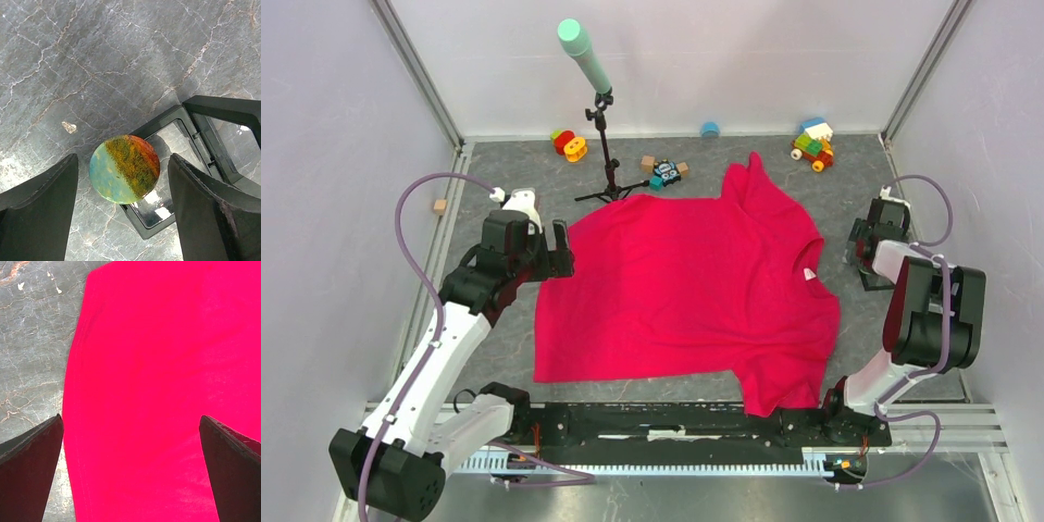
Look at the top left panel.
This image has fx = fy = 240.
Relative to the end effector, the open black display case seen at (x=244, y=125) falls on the right.
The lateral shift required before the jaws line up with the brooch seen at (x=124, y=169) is 0.1 cm to the right.
